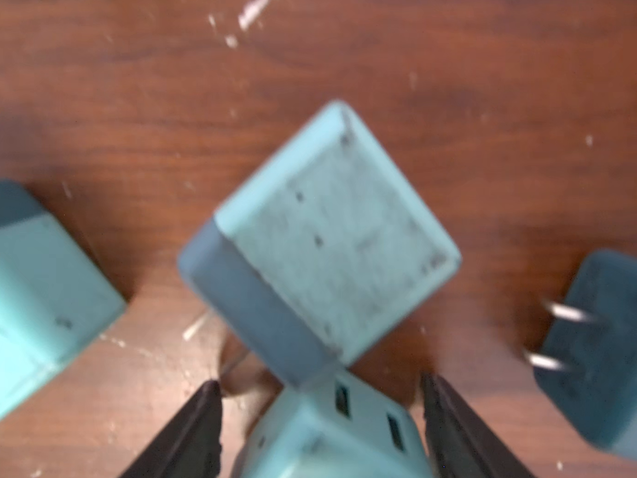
If this photo were rotated 90 degrees clockwise, would the turquoise cube-shaped plastic plug @ (334, 442) end up above or below the teal plug @ (635, 362)?
Answer: above
Which edge should a side-to-side scan start from, left or right, if the turquoise cube-shaped plastic plug @ (334, 442) is meant to come ahead of the teal plug @ (635, 362)?
Answer: left
